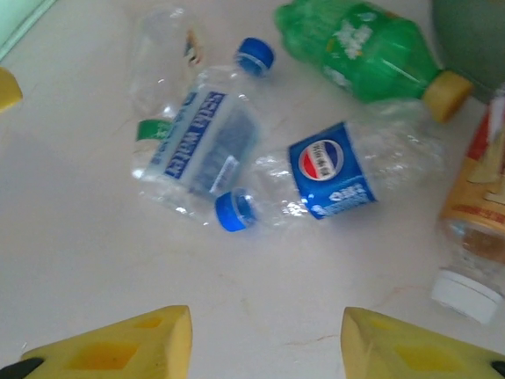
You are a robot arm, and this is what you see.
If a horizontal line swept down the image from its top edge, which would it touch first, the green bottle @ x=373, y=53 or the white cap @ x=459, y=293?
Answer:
the green bottle
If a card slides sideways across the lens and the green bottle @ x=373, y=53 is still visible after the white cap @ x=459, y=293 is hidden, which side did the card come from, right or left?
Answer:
right
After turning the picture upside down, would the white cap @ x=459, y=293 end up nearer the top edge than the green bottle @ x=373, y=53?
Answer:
yes
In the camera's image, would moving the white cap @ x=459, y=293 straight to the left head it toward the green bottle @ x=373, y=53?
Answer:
yes
